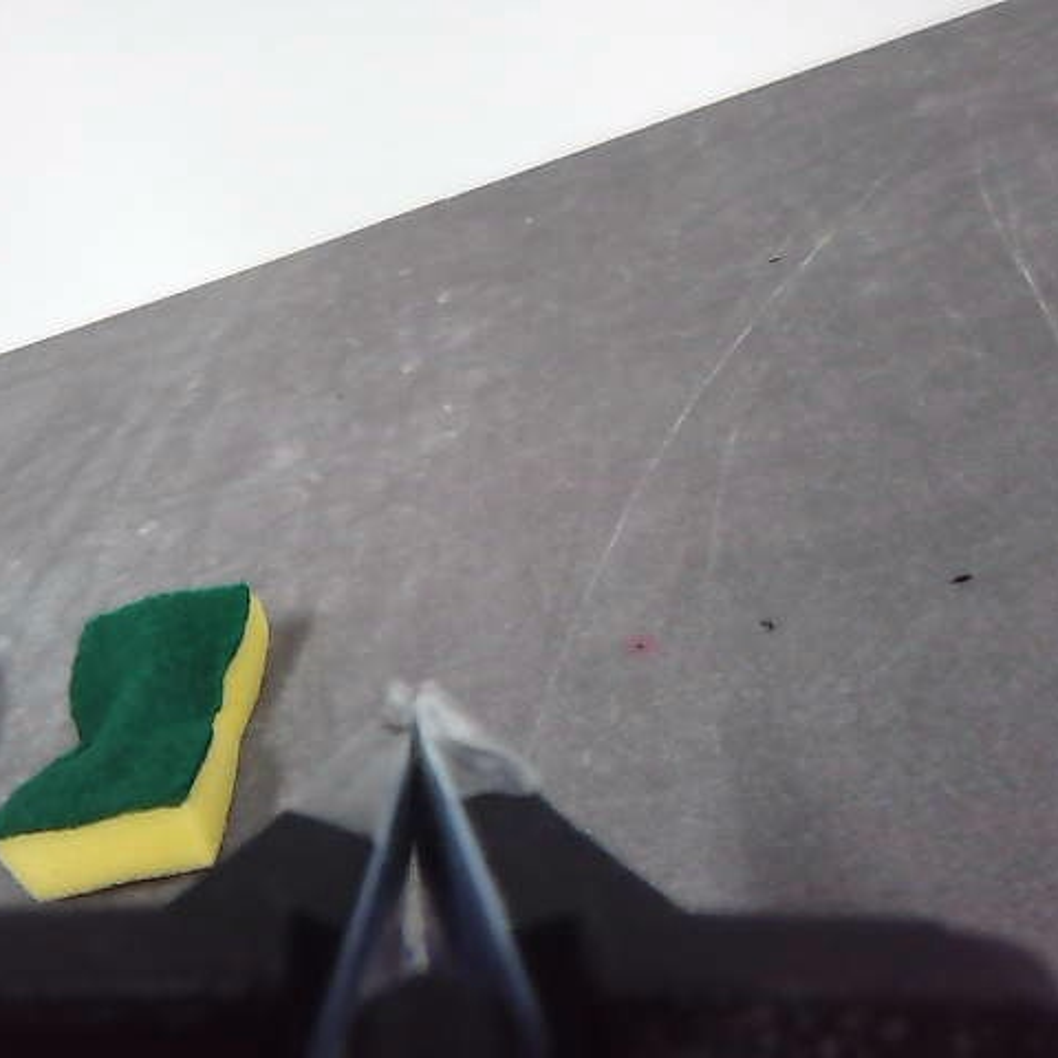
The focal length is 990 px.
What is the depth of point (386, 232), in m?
0.729
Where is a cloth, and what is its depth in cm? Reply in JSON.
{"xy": [146, 739], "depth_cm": 29.1}
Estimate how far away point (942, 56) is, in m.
0.605
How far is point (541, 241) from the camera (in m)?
0.598
